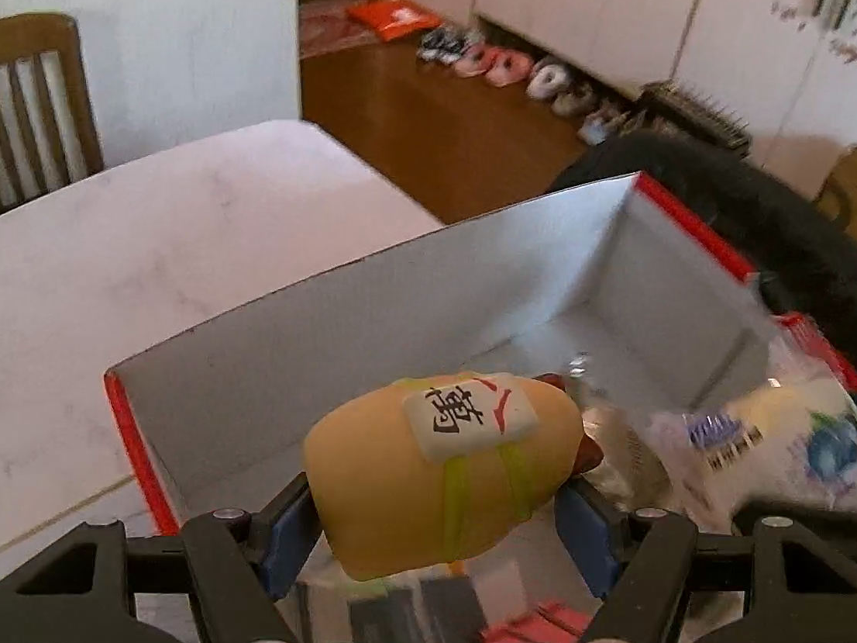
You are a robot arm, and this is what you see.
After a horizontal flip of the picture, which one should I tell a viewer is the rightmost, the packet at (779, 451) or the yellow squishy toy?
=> The yellow squishy toy.
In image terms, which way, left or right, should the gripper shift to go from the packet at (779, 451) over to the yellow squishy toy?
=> Left.
